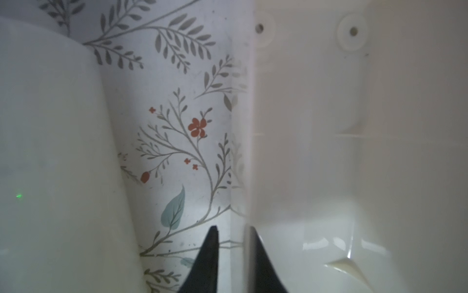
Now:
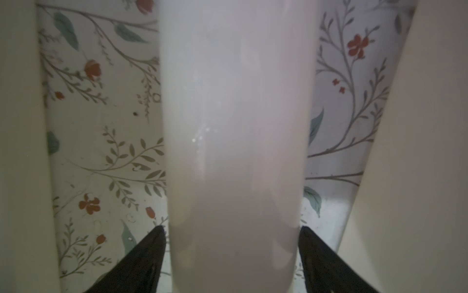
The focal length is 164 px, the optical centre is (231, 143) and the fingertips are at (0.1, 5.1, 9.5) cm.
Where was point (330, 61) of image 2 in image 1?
[177, 144]
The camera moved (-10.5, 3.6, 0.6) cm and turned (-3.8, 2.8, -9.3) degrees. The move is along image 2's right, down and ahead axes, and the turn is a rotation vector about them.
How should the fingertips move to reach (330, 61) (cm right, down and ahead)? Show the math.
In image 1: (177, 144)
Lens distortion: small
With the camera's turn undone = (177, 144) rotated by (3.8, -2.8, 9.3) degrees = (169, 123)
Parallax in x = 169 - 330 = -161 px
Pixels from centre = 169 - 231 = -62 px
Depth = (focal length · move right - pixels from centre · move ahead) / parallax = (164 · (-10.5) - (-62) · 0.6) / (-161) = (-1722 - (-37.2)) / (-161) = -1684.8 / (-161) = 10.5 cm
Right of the camera ≈ 6.4 cm
Down from the camera ≈ -4.9 cm
Offset = (right, down, depth) - fingertips = (6.4, -4.9, 10.5) - (0.1, 5.1, 9.5) = (6.3, -10.0, 1.0) cm
Between the fingers? no
